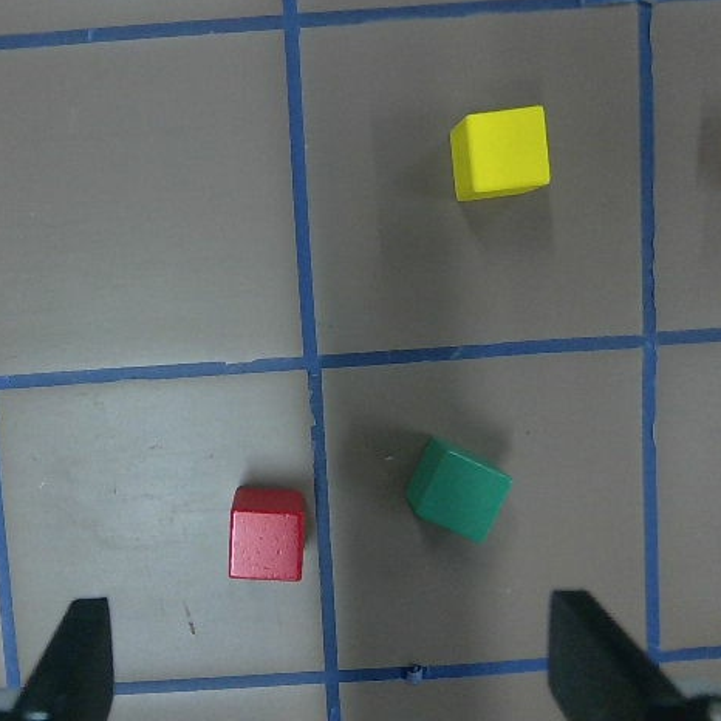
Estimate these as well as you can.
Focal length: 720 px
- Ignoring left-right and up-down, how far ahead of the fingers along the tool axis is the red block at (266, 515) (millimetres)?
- 305 millimetres
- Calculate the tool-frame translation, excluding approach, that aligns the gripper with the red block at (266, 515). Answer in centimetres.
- 1.6 centimetres to the left and 8.5 centimetres down
